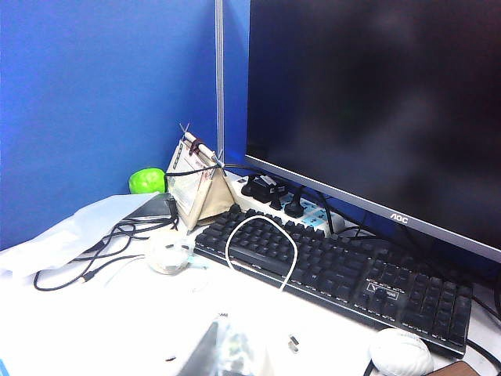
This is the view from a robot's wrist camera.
Before grasping, the arm should get the monitor into the image centre. Should the camera yaw left or right?
=> Right
In the camera image, which way should you move to go from the green ball toward the monitor, left or right?
=> Right
If the goal is to get the green ball nearer the photo's vertical midline, should I tap its right or left side?
=> Left
If this image were a map with north pointing down, which of the monitor or the green ball would lie further north?
=> The green ball
